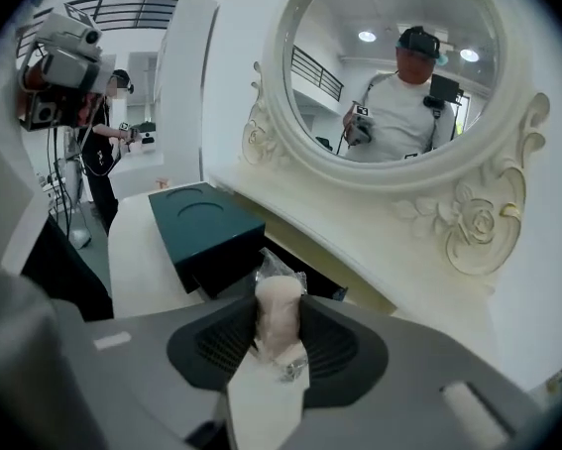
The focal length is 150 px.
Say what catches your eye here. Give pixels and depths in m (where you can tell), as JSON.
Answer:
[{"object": "white table", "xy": [141, 258]}, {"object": "open black box", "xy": [311, 272], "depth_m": 0.218}, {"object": "teal lid", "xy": [199, 225], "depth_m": 0.224}, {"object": "ornate mirror", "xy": [399, 64]}]

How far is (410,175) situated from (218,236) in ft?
0.998

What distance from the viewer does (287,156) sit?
0.348 metres

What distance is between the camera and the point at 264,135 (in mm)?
375

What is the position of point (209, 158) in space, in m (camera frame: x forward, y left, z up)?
(0.837, 0.443, 0.418)

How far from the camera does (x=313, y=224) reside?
0.243m

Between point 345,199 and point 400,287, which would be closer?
point 400,287

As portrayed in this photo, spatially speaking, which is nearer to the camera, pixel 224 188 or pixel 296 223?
pixel 296 223

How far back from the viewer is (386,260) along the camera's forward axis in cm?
18.9

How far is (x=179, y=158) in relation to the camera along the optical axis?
0.838m

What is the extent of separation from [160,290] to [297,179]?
34.7cm

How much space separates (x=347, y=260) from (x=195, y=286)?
0.724ft

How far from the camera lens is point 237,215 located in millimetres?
264

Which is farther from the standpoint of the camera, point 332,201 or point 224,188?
point 224,188

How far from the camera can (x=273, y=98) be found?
310mm

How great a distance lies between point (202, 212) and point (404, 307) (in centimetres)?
34.0

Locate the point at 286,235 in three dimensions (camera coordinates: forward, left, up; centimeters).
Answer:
(25.7, -1.0, -1.8)

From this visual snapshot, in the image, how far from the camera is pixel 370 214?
0.802 feet
